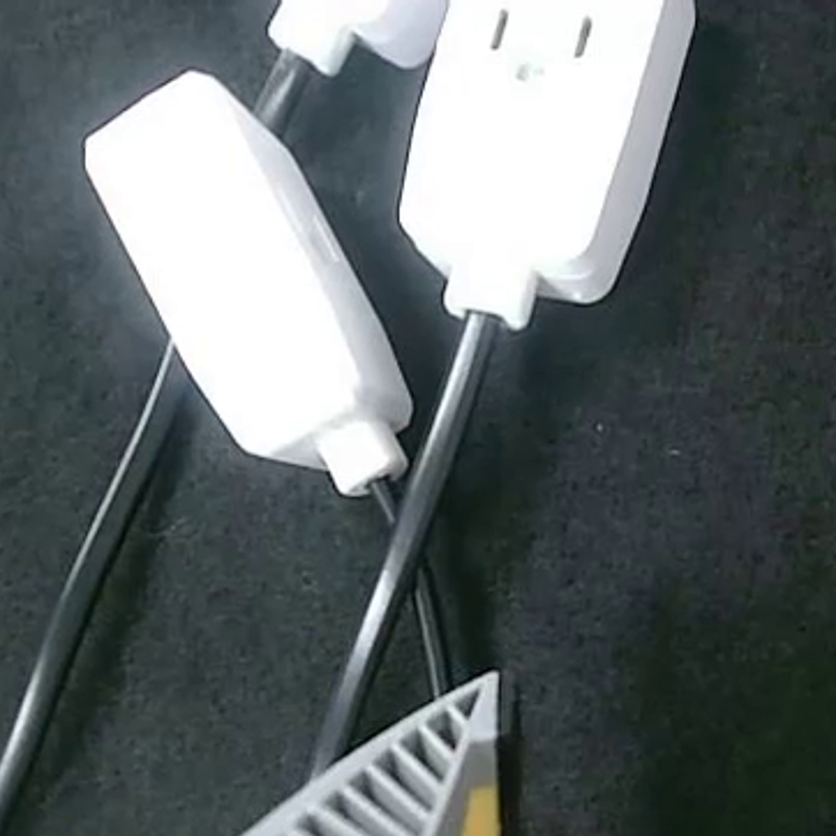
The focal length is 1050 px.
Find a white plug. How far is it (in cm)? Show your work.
Pixel: (546, 105)
Endpoints: (419, 119), (652, 177)
Span in pixels = sqrt((652 - 419)**2 + (177 - 119)**2) = 240 px
True span ~ 3.3 cm
Depth = focal length * true span / span in pixels = 1050 * 3.3 / 240 = 14.4 cm
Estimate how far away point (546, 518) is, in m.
0.15
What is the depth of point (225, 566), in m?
0.16
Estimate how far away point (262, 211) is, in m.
0.14
